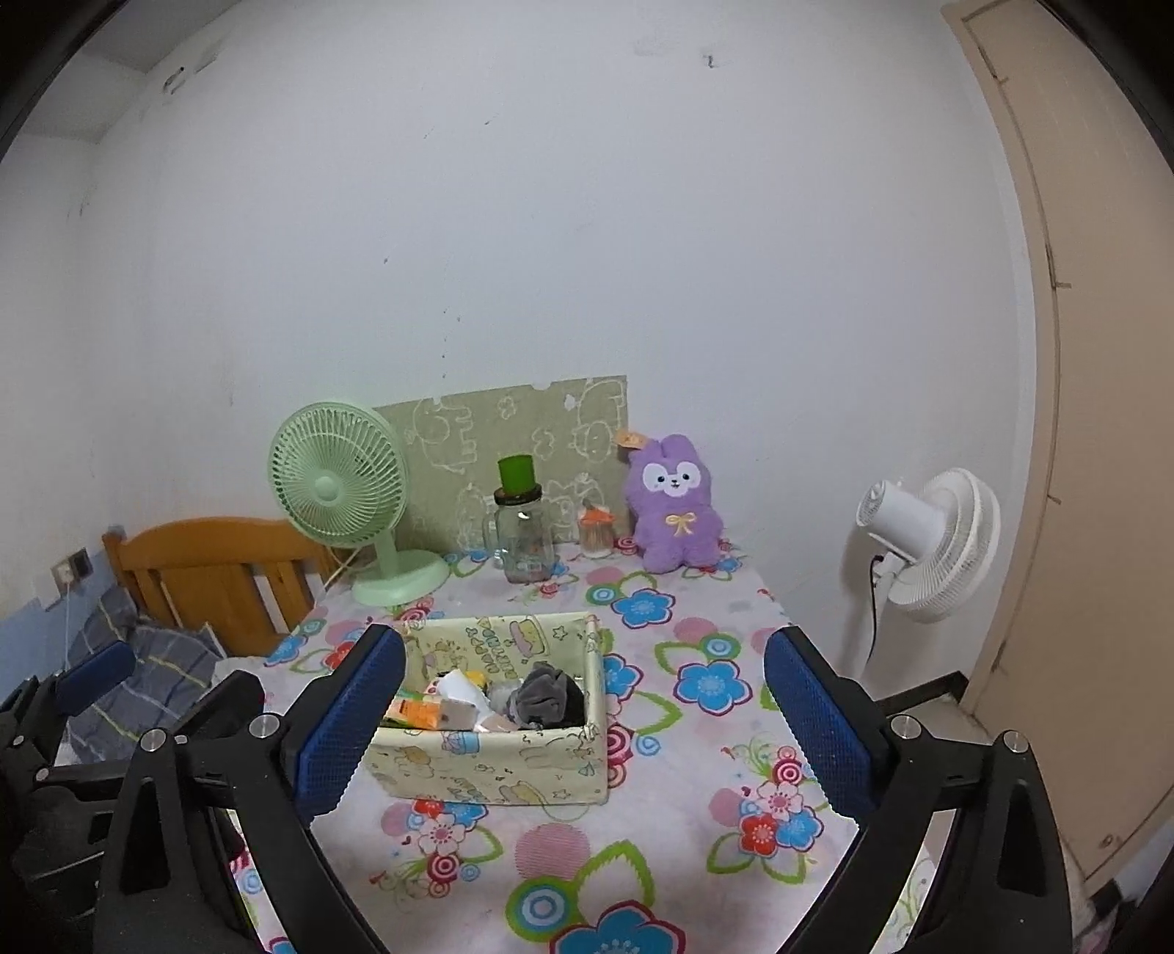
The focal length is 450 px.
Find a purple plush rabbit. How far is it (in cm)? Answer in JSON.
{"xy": [676, 503], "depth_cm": 66.2}
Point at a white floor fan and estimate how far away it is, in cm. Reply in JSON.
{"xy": [932, 544], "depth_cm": 60.2}
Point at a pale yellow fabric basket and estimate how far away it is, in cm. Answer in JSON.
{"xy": [507, 771], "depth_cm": 28.6}
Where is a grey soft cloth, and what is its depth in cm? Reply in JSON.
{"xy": [547, 698], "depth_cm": 33.1}
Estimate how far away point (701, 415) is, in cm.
74.4
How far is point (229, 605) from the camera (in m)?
0.827
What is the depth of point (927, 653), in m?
0.959
